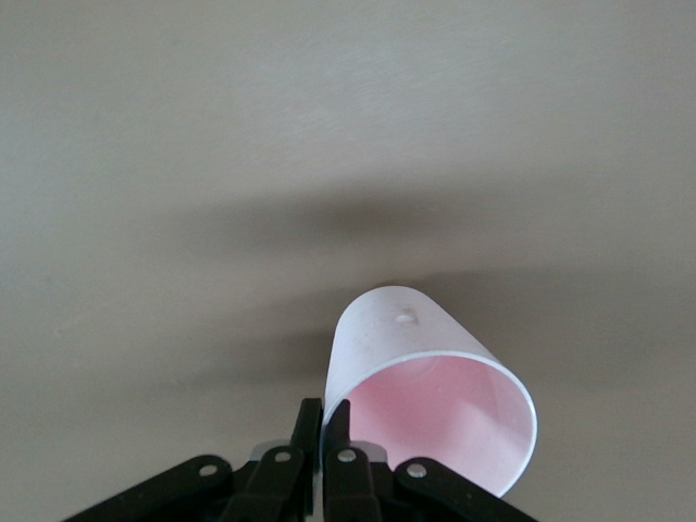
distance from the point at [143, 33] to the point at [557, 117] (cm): 20.7
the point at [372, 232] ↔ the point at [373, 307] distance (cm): 4.4
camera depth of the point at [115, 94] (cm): 21.1
